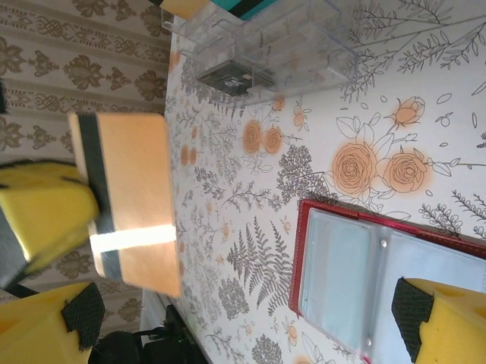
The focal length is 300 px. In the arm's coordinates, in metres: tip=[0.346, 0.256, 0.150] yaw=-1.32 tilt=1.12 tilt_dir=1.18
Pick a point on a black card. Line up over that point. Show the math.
Black card: pixel (232, 76)
Spot straight below the gripper: (452, 259)
Error right in the image ≈ -0.177 m
Error up in the image ≈ 0.175 m
Image right, in the arm's axes = (cos(yaw), sin(yaw)) = (cos(-1.32), sin(-1.32)) = (0.248, -0.969)
Image up, in the arm's axes = (-sin(yaw), cos(yaw)) = (0.969, 0.248)
Move = error right × image right + error up × image up = -0.177 × (0.248, -0.969) + 0.175 × (0.969, 0.248) = (0.126, 0.215) m
Goal = tip + move = (0.346, 0.256) + (0.126, 0.215) = (0.472, 0.471) m
Length of the move = √(0.126² + 0.215²) = 0.249 m
Lined up before moving (within 0.02 m)? 0.249 ≥ 0.02, so no
